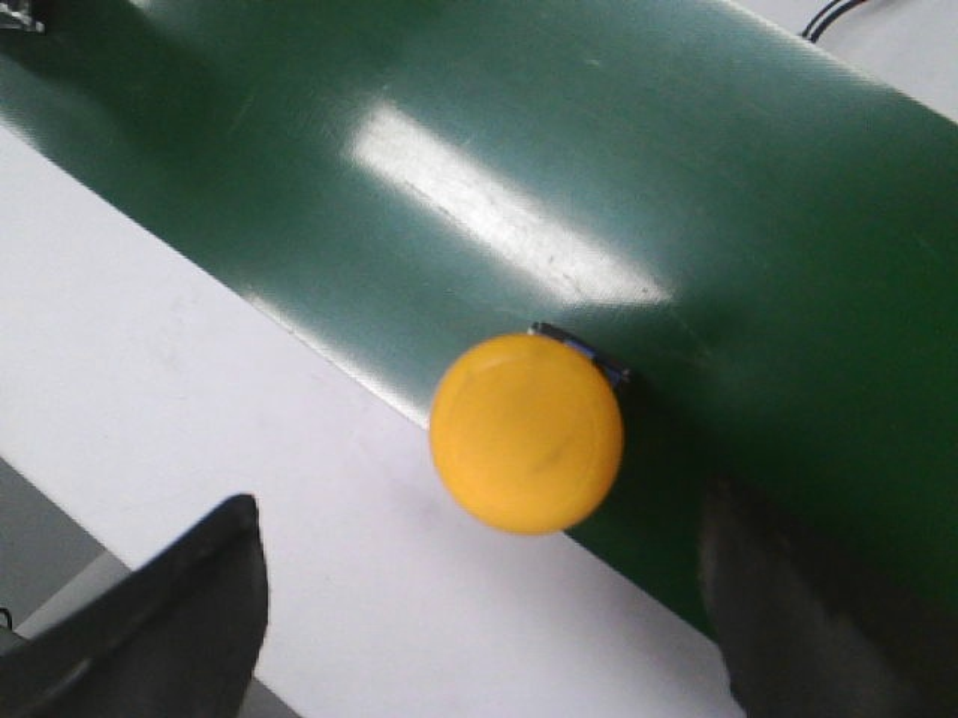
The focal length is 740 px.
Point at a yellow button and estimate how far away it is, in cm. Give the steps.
Pixel: (527, 419)
Endpoints: (526, 335), (526, 533)
Span in the image = 533 - 335 = 198 px
True span: about 3.6 cm
Distance = focal length * true span / span in the image = 740 * 3.6 / 198 = 13.5 cm
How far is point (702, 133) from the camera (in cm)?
20.4
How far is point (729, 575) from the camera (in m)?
0.103
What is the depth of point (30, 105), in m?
0.255
